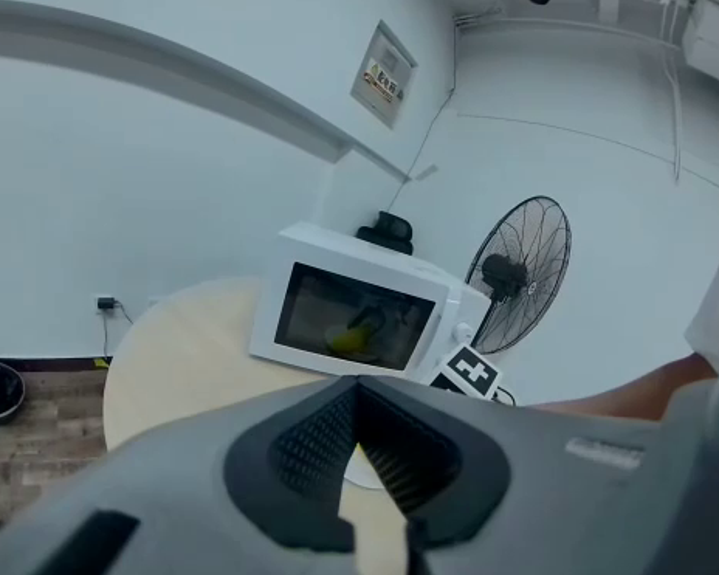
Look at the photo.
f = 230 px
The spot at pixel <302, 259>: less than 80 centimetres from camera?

yes

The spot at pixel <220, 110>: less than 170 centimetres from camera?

yes

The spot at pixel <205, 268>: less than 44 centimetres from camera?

no

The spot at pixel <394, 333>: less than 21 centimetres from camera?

no

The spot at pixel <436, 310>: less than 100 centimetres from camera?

yes

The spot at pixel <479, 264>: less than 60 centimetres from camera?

no

